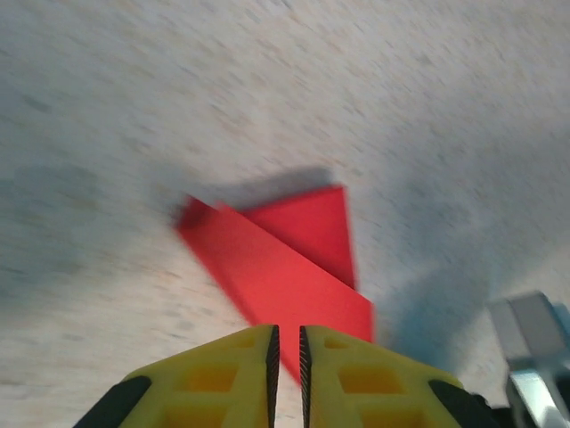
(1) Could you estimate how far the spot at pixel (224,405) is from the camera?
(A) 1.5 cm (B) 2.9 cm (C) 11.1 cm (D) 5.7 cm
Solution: D
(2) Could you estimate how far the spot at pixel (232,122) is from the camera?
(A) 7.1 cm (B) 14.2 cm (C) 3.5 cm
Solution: B
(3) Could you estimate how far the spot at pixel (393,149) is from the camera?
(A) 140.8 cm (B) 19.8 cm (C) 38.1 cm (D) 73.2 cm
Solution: B
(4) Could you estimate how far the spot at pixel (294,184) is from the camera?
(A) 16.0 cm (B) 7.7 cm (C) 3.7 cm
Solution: A
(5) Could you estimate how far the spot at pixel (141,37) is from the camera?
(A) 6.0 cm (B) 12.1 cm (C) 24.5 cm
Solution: B
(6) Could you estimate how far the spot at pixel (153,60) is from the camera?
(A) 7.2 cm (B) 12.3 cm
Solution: B
